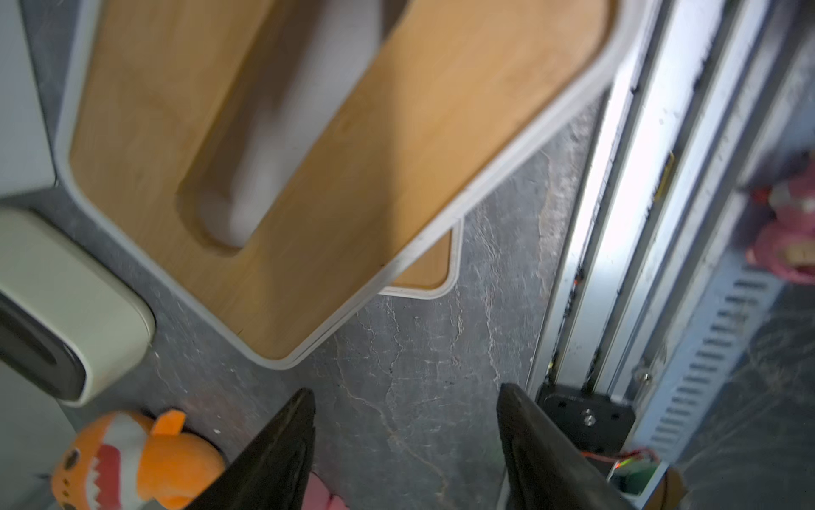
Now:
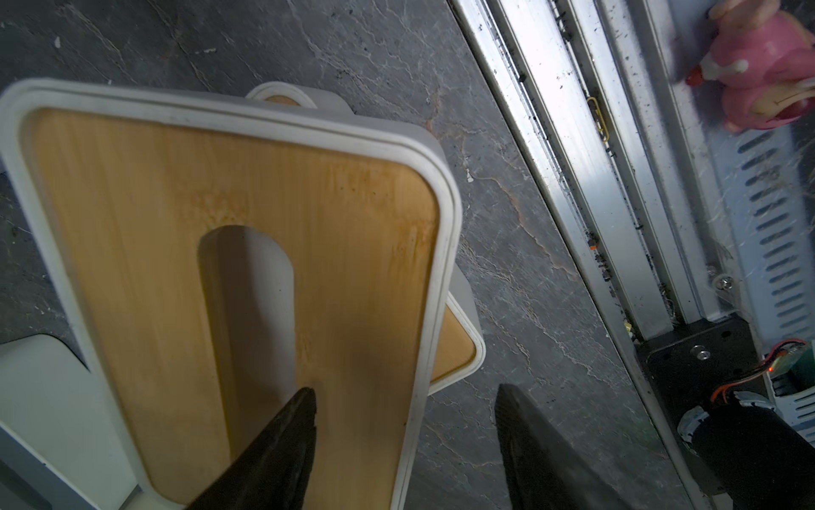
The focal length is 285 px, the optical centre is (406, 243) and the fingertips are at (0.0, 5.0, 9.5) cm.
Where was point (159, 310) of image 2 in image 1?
out of view
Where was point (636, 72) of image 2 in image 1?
[722, 158]
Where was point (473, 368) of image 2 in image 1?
[434, 296]
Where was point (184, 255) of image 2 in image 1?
out of view
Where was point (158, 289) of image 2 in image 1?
out of view
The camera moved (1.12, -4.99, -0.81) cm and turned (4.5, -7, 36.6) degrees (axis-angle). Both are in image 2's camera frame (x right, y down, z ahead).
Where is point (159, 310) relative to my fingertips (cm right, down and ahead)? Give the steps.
In image 1: out of view, so can't triangulate
Depth by eye ≈ 9.9 cm
Right of the camera = (x − centre x) × depth ÷ focal length = (159 − 406) × 9.9 ÷ 285 = -8.6 cm
Down from the camera = (y − centre y) × depth ÷ focal length = (310 − 243) × 9.9 ÷ 285 = 2.3 cm
From the fingertips = (right, down, depth) − fingertips = (-8.6, 2.3, 9.9) − (0.0, 5.0, 9.5) = (-8.6, -2.7, 0.4) cm
Between the fingers? no
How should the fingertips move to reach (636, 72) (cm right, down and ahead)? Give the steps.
In image 1: (722, 158)
Lens distortion: small, but non-square pixels can throw off triangulation
Depth by eye ≈ 15.8 cm
Right of the camera ≈ 12.8 cm
Down from the camera ≈ -8.9 cm
From the fingertips = (right, down, depth) − fingertips = (12.8, -8.9, 15.8) − (0.0, 5.0, 9.5) = (12.8, -13.9, 6.3) cm
Between the fingers? no
